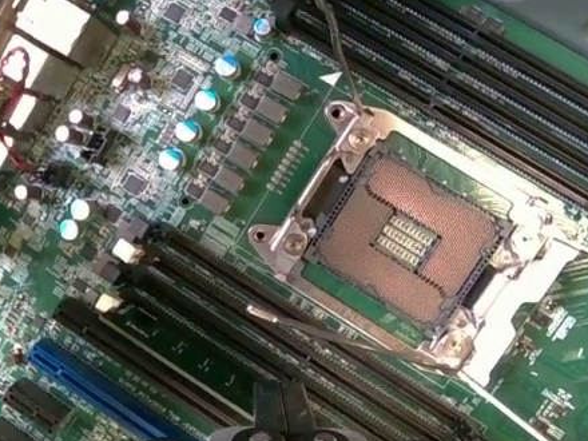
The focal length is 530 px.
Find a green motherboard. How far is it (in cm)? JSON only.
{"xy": [561, 409], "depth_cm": 19.4}
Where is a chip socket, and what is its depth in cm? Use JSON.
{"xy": [401, 237], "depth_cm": 20.0}
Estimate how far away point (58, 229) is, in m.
0.22
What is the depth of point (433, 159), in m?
0.20
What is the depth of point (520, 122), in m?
0.19
